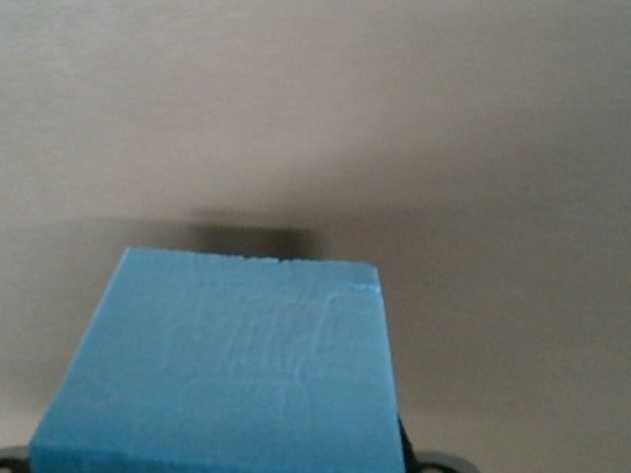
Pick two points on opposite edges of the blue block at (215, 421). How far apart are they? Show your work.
Real size ≈ 5.9 cm
Opposite edges: (42, 421), (397, 421)
Size in pixels = 397 - 42 = 355 px
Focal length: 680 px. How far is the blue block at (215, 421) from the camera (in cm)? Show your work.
Depth = focal length * real size / size in pixels = 680 * 5.9 / 355 = 11.3 cm
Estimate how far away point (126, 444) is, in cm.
10.6
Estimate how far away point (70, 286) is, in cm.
18.8
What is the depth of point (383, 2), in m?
0.152
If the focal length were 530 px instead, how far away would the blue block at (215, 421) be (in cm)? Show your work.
Depth = focal length * real size / size in pixels = 530 * 5.9 / 355 = 8.8 cm
